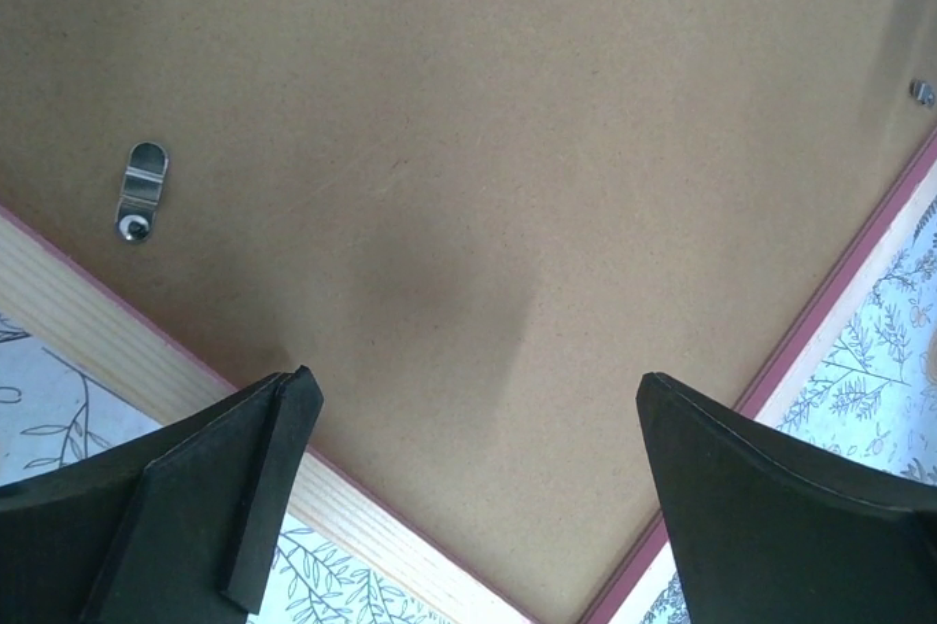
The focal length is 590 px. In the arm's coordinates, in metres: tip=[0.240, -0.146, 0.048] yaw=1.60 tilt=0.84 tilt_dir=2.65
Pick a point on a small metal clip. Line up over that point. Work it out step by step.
Small metal clip: at (147, 169)
Where the gripper would land: (420, 352)
Offset right in the picture ≈ -0.069 m
Offset up in the picture ≈ 0.051 m
Picture right, in the arm's axes = (cos(yaw), sin(yaw)) = (cos(1.60), sin(1.60)) = (-0.029, 1.000)
Picture up, in the arm's axes = (-sin(yaw), cos(yaw)) = (-1.000, -0.029)
Move = offset right × picture right + offset up × picture up = -0.069 × (-0.029, 1.000) + 0.051 × (-1.000, -0.029) = (-0.049, -0.070) m
Goal = tip + move = (0.240, -0.146) + (-0.049, -0.070) = (0.191, -0.216) m
Distance to move = √((-0.049)² + (-0.070)²) = 0.085 m
Lined up to begin with (within 0.02 m)? 0.085 ≥ 0.02, so no
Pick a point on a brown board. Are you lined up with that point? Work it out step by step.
Brown board: at (530, 176)
Where the gripper would land: (420, 352)
Offset right in the picture ≈ 0.038 m
Offset up in the picture ≈ 0.052 m
Picture right, in the arm's axes = (cos(yaw), sin(yaw)) = (cos(1.60), sin(1.60)) = (-0.029, 1.000)
Picture up, in the arm's axes = (-sin(yaw), cos(yaw)) = (-1.000, -0.029)
Move = offset right × picture right + offset up × picture up = 0.038 × (-0.029, 1.000) + 0.052 × (-1.000, -0.029) = (-0.053, 0.036) m
Goal = tip + move = (0.240, -0.146) + (-0.053, 0.036) = (0.187, -0.110) m
Distance to move = √((-0.053)² + 0.036²) = 0.064 m
Lined up (within 0.02 m)? 0.064 ≥ 0.02, so no
